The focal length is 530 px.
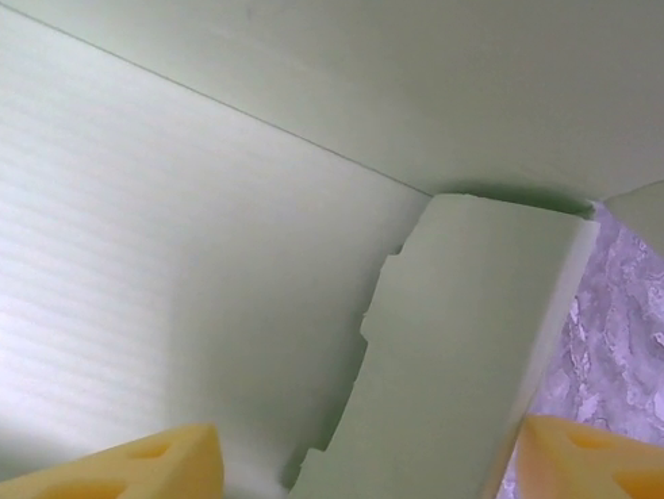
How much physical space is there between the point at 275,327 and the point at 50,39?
0.08 m

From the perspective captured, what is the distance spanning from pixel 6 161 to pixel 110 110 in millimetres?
24

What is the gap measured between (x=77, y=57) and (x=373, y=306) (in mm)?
86

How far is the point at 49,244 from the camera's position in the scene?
120 millimetres

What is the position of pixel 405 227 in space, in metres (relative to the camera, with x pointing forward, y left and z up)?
(0.133, -0.019, 0.005)

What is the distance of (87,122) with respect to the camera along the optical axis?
0.12 meters

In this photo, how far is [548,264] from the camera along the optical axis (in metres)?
0.08

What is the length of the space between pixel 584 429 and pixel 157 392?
0.09 metres

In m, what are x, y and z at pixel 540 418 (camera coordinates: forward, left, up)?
(0.086, -0.035, -0.028)

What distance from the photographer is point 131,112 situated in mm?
121

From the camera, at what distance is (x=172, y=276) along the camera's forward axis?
127 millimetres

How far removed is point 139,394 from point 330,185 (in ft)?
0.22

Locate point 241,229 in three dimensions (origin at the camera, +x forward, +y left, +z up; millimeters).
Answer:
(129, 22, 5)

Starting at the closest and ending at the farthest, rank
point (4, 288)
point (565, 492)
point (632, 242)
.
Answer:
point (565, 492)
point (4, 288)
point (632, 242)

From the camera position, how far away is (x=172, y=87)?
121 mm

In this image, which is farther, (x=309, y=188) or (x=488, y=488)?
(x=309, y=188)

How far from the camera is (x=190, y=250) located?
127 mm

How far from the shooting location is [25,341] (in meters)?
0.12

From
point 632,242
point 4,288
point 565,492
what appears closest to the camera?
point 565,492

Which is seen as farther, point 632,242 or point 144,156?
point 632,242

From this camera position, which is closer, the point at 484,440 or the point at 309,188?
the point at 484,440

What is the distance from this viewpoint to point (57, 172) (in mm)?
119

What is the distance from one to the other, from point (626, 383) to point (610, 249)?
1.72 inches
